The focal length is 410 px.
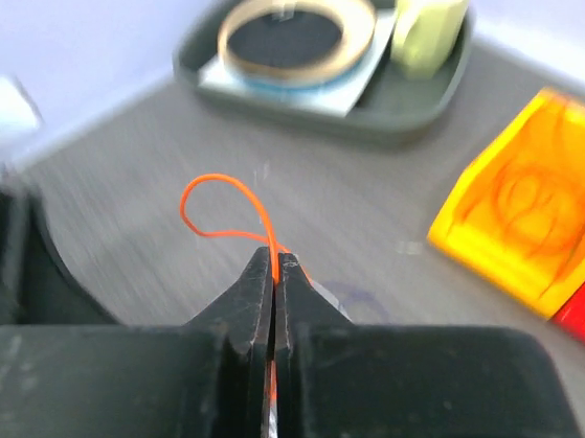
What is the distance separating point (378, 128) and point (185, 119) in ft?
0.859

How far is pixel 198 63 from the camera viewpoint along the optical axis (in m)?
0.549

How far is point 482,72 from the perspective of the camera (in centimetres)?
54.0

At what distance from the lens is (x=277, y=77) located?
1.567 ft

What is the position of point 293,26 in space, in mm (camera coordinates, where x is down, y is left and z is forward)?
(-249, -1, 525)

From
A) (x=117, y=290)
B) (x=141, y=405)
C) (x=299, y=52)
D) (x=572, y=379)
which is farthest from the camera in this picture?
(x=299, y=52)

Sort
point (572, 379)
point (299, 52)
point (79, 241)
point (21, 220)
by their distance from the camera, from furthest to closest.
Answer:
point (299, 52), point (79, 241), point (572, 379), point (21, 220)

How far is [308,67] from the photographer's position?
484 millimetres

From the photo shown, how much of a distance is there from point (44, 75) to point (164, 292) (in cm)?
37.4

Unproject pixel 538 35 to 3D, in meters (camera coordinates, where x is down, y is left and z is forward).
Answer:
(-0.250, -0.333, 0.556)

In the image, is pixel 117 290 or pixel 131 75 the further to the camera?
pixel 131 75

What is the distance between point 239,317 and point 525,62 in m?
0.603

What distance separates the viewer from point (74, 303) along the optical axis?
0.742 feet

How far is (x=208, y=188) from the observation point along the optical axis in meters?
0.478

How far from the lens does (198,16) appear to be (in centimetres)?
64.5

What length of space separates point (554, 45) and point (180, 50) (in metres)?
0.497

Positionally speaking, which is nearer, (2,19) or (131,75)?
(2,19)

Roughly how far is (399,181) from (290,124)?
14.7 cm

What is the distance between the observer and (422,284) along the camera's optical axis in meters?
0.390

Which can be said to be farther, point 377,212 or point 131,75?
point 131,75

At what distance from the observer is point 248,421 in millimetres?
61

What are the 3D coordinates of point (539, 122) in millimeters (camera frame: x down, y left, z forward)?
(-96, -246, 410)

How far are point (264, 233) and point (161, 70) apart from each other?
34.6cm
